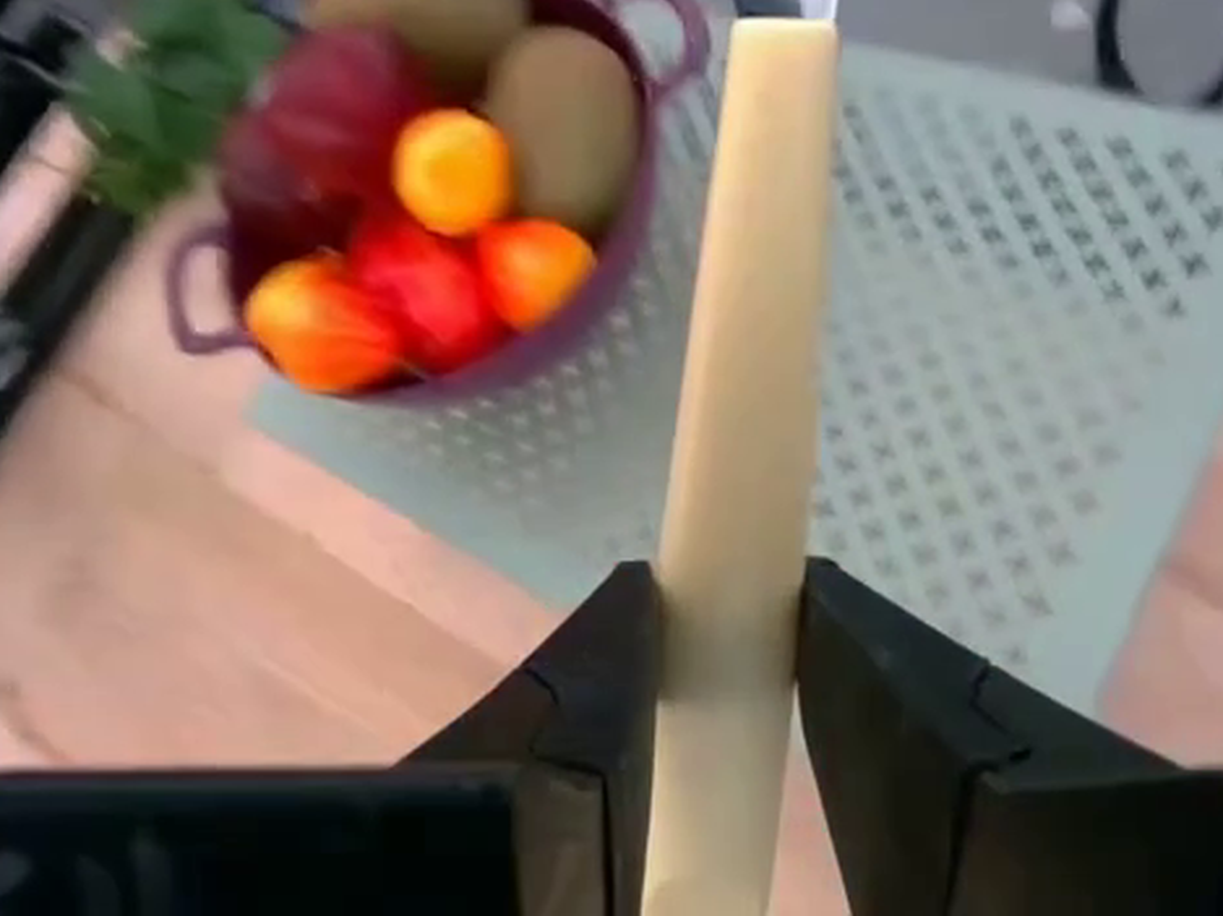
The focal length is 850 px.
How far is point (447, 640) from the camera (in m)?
0.454
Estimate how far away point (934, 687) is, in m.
0.070
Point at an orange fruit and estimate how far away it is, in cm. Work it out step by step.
Position in the image: (452, 170)
Edge pixels: (452, 110), (452, 236)
Apparent span = 236 − 110 = 126 px
Real span ≈ 3.2 cm
Depth = focal length × real span / apparent span = 850 × 3.2 / 126 = 21.6 cm
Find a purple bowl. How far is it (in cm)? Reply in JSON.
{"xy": [491, 366], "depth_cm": 23.3}
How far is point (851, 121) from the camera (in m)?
0.301
